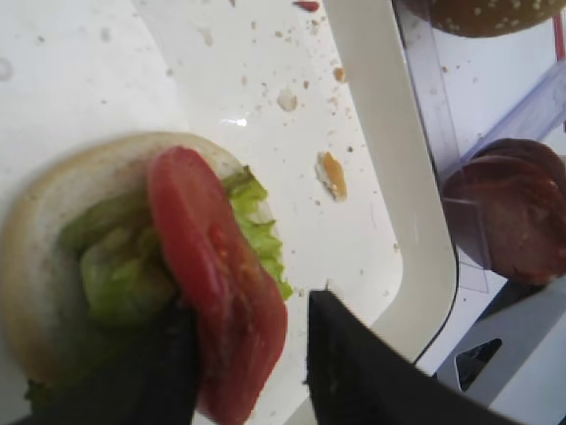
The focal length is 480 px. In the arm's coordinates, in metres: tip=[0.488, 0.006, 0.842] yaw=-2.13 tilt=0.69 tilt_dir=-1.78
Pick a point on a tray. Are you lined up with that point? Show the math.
Tray: pixel (46, 79)
Where the gripper would land, going straight down: (256, 325)
Gap right in the picture ≈ -0.031 m
Gap up in the picture ≈ 0.063 m
Picture right, in the arm's axes = (cos(yaw), sin(yaw)) = (cos(-2.13), sin(-2.13)) = (-0.531, -0.848)
Picture up, in the arm's axes = (-sin(yaw), cos(yaw)) = (0.848, -0.531)
Move = gap right × picture right + gap up × picture up = -0.031 × (-0.531, -0.848) + 0.063 × (0.848, -0.531) = (0.070, -0.007) m
Goal = tip + move = (0.488, 0.006) + (0.070, -0.007) = (0.558, -0.001) m
Length of the move = √(0.070² + (-0.007)²) = 0.070 m
Lined up (within 0.02 m)? 0.070 ≥ 0.02, so no
